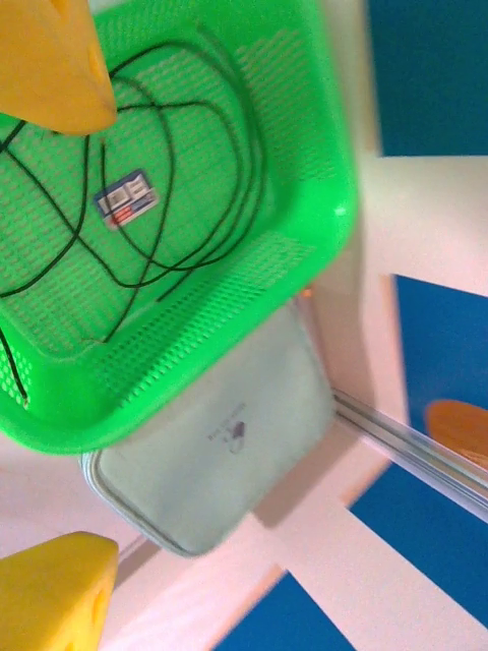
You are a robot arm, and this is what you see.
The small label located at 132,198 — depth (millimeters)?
363 mm

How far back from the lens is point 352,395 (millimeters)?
643 mm

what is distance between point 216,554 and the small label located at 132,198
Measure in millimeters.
465 mm

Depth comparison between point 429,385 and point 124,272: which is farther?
Point 429,385

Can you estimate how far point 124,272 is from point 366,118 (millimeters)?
260 mm

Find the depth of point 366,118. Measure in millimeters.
350 mm

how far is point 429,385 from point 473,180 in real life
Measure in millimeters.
259 mm

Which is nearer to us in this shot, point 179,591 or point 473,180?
Point 473,180

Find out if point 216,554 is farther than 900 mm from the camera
No

